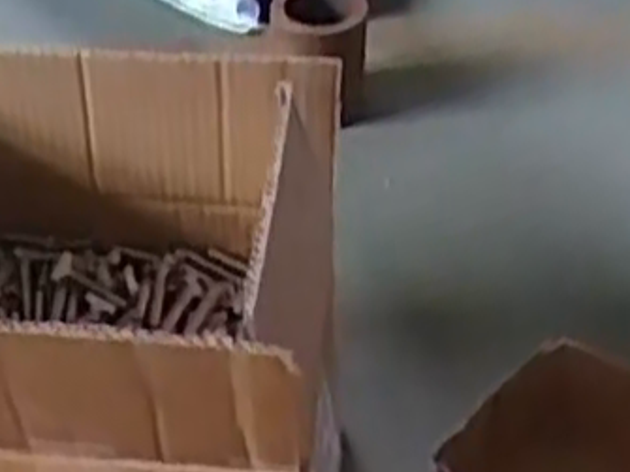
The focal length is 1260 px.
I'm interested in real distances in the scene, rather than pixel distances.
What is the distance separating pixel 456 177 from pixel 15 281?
0.40 m

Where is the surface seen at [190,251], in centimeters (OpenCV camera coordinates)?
(-8.3, 1.0, 83.7)

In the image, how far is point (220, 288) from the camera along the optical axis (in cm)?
83.7

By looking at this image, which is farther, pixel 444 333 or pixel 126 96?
pixel 444 333

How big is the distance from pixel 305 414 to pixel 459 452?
18.4cm

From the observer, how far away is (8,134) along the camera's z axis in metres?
0.79

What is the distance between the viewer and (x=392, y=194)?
3.388ft

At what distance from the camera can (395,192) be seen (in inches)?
40.68

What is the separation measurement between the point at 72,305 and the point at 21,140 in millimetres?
111

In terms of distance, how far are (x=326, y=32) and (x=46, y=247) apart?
34.9 cm

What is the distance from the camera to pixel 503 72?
1.20 metres

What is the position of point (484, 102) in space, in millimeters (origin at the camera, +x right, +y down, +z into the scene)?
(147, -116, 1141)

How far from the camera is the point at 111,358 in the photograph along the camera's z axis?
585mm

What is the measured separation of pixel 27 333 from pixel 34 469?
0.12 meters

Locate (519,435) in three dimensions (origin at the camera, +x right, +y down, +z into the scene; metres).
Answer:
(0.127, 0.125, 0.799)

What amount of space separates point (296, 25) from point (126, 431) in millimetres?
531

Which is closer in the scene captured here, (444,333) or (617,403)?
(617,403)

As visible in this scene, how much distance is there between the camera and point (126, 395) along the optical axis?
60.7cm

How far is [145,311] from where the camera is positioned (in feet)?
2.66

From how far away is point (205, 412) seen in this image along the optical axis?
0.62 m
